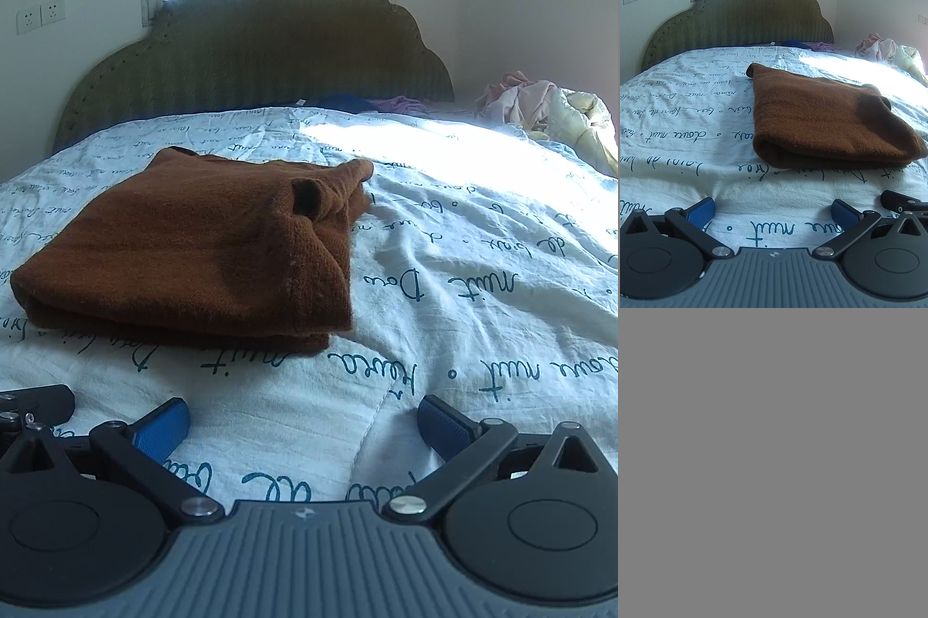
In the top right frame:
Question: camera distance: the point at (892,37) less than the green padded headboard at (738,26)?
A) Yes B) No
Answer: B

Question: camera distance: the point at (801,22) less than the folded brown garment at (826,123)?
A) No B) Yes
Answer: A

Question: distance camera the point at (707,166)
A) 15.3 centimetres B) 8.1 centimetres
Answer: A

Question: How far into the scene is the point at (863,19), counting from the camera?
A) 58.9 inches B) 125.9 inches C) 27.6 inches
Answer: A

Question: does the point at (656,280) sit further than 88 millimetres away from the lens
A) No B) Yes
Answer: A

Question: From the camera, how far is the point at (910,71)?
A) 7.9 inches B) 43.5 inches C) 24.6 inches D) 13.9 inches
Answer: C

